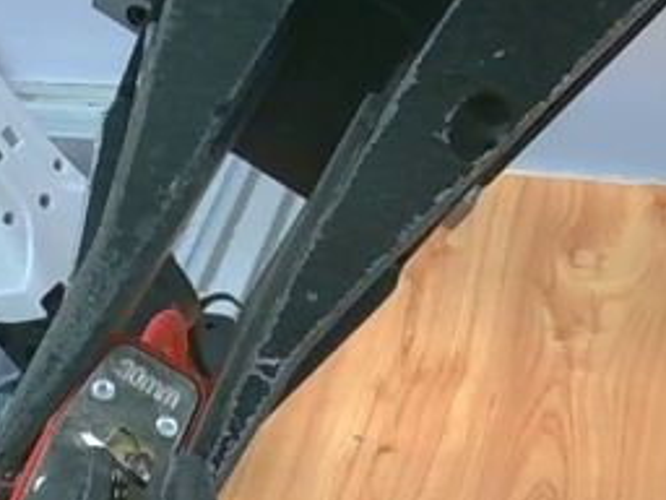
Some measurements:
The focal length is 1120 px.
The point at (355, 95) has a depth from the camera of 17.4 cm.
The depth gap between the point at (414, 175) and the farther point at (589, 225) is 52.6 cm.
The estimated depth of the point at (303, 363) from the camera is 16.5 cm.
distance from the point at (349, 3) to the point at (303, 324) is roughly 4.7 cm
